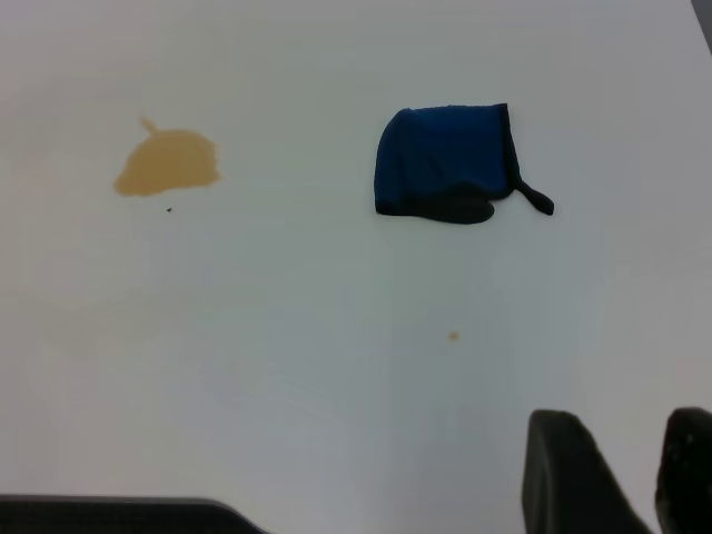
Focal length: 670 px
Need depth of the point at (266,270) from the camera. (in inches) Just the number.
21.7
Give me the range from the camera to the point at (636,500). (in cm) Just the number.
45.0
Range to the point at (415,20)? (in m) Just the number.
0.708
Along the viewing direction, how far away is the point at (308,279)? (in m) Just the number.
0.546
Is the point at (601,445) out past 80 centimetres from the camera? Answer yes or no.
no
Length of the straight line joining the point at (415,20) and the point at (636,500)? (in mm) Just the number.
501
